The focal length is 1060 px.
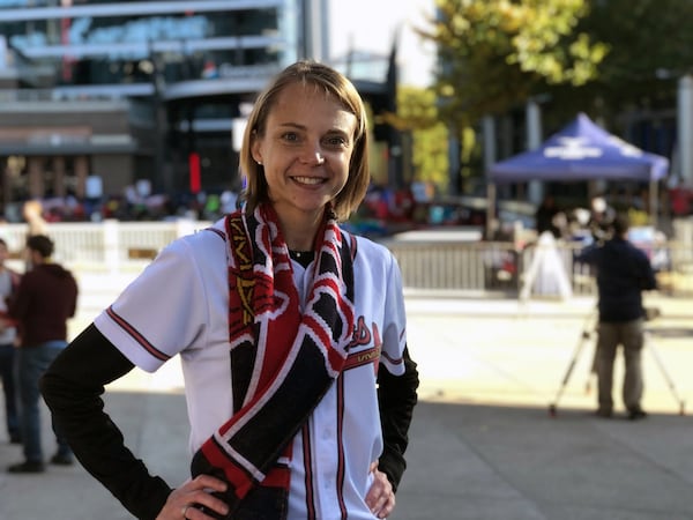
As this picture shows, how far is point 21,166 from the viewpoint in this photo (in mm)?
60125

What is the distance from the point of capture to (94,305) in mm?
17234

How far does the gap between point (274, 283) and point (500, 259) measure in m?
15.4

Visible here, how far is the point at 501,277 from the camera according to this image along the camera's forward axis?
17.6 metres

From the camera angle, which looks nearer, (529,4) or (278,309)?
(278,309)

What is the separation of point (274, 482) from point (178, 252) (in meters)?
0.51

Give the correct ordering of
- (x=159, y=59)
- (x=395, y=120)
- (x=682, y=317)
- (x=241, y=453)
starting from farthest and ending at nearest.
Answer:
(x=159, y=59), (x=395, y=120), (x=682, y=317), (x=241, y=453)

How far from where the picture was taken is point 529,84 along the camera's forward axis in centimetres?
2775

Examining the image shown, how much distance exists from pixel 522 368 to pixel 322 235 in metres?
9.41

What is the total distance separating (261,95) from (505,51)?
24.6m

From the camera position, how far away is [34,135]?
60.5 meters

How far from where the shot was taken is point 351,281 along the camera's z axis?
2.35 metres

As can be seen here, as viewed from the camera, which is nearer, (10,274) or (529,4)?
(10,274)

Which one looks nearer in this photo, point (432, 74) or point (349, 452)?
point (349, 452)

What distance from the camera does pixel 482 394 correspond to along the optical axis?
33.2ft

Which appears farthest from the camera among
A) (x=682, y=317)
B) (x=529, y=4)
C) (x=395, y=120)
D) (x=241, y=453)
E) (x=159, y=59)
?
(x=159, y=59)

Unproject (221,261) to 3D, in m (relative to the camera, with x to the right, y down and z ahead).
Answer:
(-0.26, 0.00, 2.19)

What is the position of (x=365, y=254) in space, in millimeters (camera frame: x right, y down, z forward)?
(45, -12, 2467)

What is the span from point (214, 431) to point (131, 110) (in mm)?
63261

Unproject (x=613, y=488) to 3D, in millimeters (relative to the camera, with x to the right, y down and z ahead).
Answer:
(1774, 1513, 7000)

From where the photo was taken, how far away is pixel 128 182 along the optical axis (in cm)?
6191

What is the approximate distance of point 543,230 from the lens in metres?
19.3

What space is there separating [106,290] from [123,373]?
17205 millimetres
